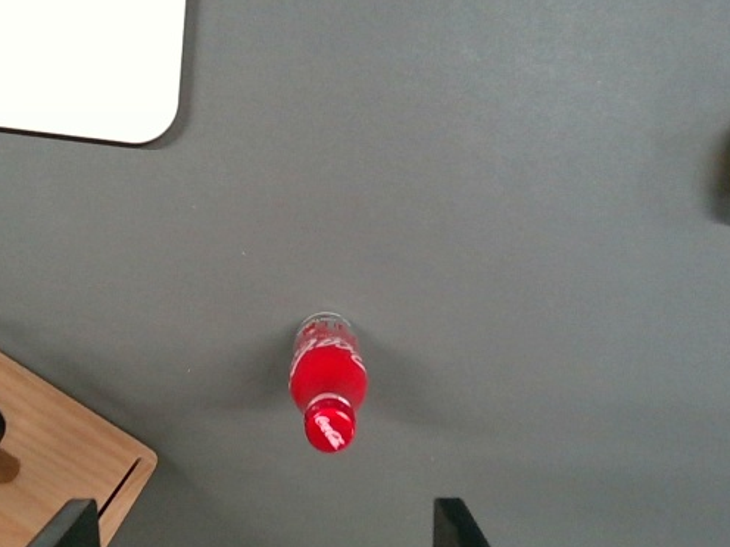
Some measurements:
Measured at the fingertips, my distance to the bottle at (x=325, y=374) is 7.6 inches.
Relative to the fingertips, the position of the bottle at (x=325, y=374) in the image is higher.
